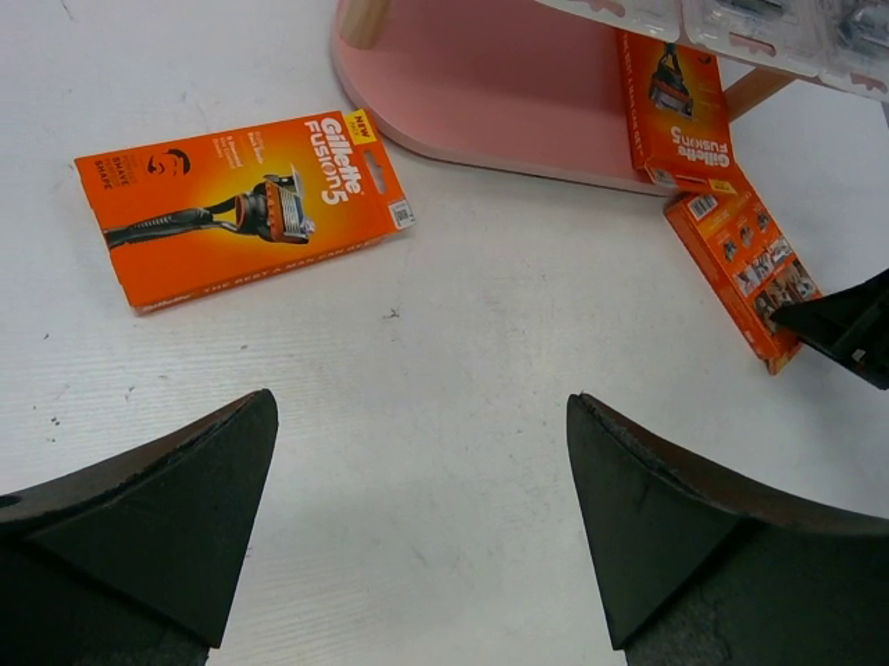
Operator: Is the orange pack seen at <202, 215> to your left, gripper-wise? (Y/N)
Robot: Y
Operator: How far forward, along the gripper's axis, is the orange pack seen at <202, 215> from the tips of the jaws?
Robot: 200 millimeters
